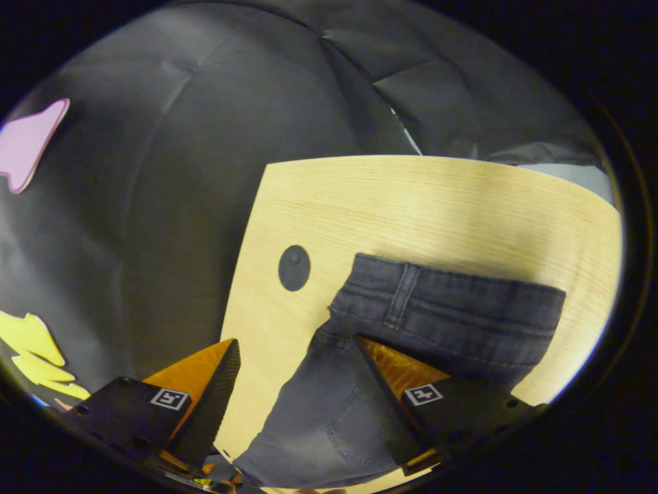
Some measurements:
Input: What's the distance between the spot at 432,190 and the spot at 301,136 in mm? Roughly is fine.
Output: 300 millimeters
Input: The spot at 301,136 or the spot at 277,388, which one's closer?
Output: The spot at 277,388
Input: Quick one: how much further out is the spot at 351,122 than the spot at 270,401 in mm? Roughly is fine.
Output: 168 millimeters
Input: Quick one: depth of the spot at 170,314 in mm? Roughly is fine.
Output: 285 millimeters
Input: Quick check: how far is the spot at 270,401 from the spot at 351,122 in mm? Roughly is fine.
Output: 597 millimeters
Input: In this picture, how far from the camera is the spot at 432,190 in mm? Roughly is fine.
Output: 159 millimeters
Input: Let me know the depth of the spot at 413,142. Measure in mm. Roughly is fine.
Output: 659 millimeters
